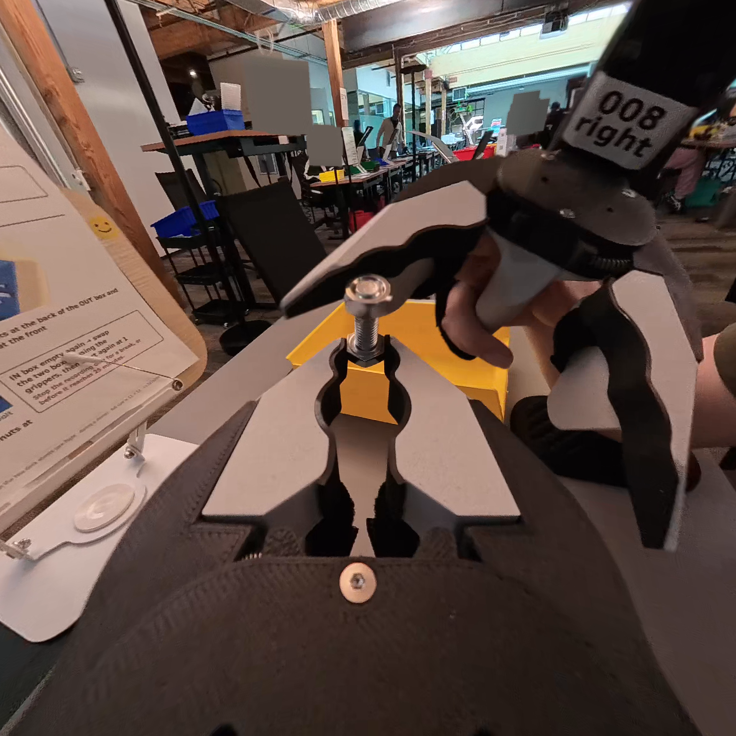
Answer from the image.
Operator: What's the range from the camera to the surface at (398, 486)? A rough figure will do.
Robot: It's 7cm away.
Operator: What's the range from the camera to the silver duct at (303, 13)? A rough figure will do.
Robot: It's 444cm away.
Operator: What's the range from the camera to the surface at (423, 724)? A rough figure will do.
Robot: It's 4cm away.
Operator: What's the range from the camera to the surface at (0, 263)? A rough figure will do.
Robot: It's 26cm away.
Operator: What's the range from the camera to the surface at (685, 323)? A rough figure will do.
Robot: It's 11cm away.
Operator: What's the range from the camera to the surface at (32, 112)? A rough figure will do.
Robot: It's 309cm away.
